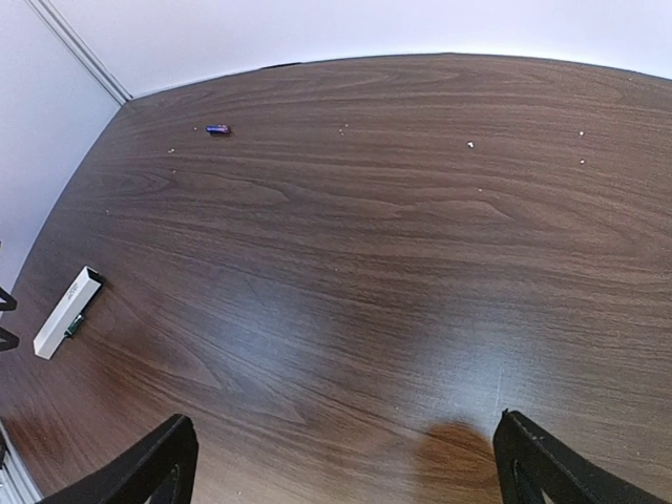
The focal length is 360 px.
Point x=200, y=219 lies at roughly 38cm from the camera.
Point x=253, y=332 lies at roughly 29cm from the camera.
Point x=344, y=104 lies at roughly 39cm from the camera.
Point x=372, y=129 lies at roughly 36cm from the camera.
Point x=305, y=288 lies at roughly 29cm from the camera.
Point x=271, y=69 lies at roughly 50cm from the camera.
